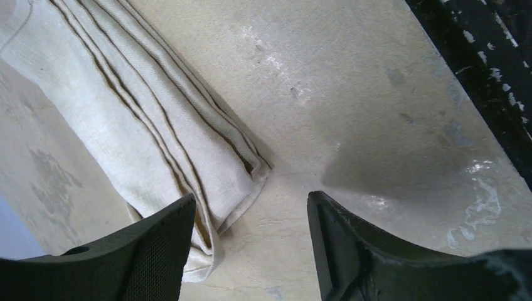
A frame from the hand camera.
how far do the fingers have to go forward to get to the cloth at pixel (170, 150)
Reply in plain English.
2 inches from the fingertips.
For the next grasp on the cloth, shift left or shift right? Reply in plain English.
Left, as far as I can tell.
